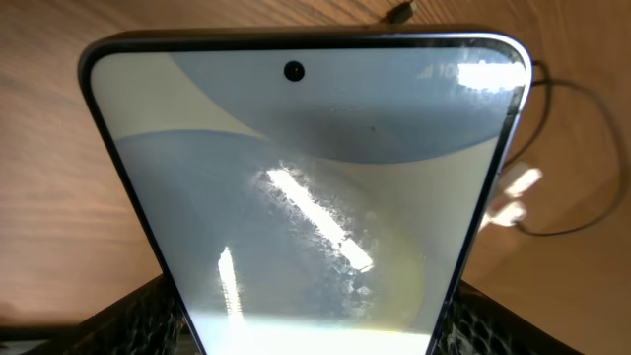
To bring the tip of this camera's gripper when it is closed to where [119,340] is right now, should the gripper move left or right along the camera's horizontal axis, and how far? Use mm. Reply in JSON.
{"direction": "left", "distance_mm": 40}

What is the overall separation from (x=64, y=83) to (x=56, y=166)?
74 mm

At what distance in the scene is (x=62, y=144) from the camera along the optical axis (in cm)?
24.4

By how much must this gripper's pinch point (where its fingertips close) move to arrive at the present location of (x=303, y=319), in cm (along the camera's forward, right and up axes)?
(-0.7, -0.3, -0.6)

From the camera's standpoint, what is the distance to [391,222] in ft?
0.22

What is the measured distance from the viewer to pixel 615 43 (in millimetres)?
421

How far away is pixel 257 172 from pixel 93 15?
215mm

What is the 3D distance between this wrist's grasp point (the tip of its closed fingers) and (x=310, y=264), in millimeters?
23

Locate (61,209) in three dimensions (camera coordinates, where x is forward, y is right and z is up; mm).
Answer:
(279, -224, -28)

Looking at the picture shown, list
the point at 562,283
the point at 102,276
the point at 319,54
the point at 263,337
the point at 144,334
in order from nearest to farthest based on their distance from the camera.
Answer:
the point at 319,54 → the point at 144,334 → the point at 263,337 → the point at 102,276 → the point at 562,283

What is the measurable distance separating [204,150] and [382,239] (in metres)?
0.04

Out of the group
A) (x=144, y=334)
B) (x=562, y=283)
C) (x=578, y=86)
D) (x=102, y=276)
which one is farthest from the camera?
(x=562, y=283)

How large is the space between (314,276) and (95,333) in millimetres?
46

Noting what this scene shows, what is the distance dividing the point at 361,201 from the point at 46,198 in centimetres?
31.2

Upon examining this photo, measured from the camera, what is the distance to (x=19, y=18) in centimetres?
18.9

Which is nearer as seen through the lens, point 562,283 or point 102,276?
point 102,276

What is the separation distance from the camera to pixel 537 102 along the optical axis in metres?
0.44

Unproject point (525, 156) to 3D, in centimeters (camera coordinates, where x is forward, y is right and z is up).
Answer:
(52.9, 34.7, 3.6)

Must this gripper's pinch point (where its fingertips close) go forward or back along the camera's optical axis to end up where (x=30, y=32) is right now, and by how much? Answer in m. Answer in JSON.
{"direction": "forward", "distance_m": 0.099}

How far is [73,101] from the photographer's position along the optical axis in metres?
0.23

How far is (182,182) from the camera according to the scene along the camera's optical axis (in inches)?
2.58

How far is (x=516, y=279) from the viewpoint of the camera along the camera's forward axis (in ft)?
2.75

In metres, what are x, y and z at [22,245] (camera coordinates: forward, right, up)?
(0.288, -0.267, -0.061)

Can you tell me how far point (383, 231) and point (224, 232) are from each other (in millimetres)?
35

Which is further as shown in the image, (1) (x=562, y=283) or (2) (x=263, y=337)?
(1) (x=562, y=283)

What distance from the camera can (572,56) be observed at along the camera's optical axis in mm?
406

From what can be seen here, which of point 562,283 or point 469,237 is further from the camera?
point 562,283
